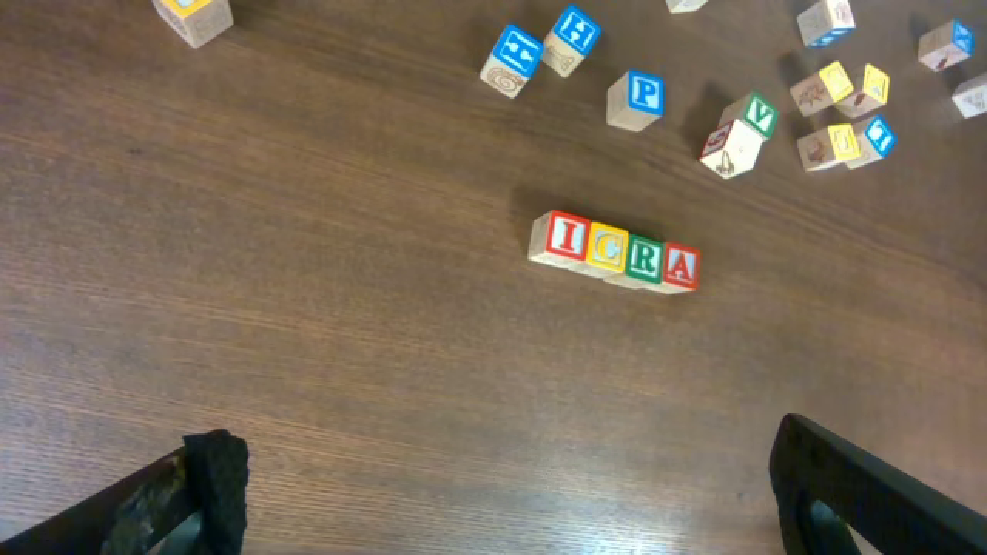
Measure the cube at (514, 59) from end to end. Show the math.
Real size ≈ 4.0 cm
Edge pixels: (497, 88), (529, 35)
Apparent size = √((529 - 497)² + (88 - 35)²) = 62 px
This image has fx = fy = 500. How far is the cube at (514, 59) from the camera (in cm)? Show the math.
Depth = focal length · real size / apparent size = 500 · 4.0 / 62 = 32.3 cm
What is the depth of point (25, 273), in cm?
26.0
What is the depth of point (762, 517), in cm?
38.9
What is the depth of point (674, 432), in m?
0.374
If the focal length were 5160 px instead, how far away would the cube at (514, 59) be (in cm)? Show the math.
Depth = focal length · real size / apparent size = 5160 · 4.0 / 62 = 332.9 cm
